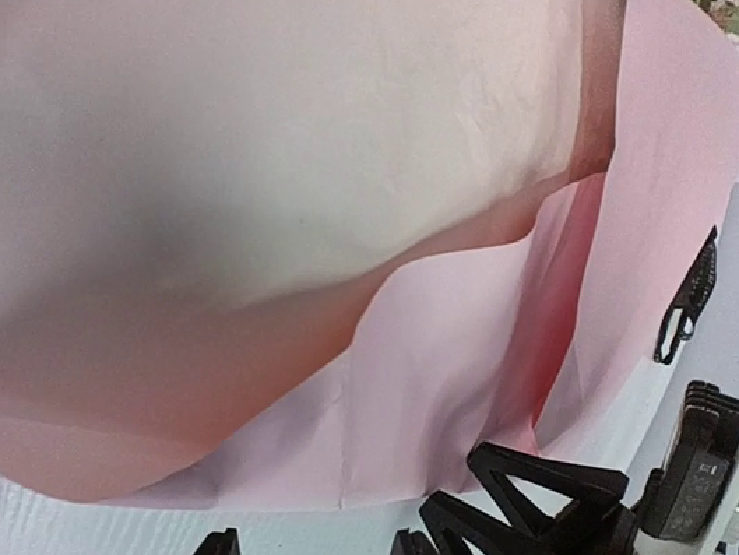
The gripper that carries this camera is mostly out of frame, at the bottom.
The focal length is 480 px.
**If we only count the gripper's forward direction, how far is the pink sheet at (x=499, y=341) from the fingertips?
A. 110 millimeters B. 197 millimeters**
A

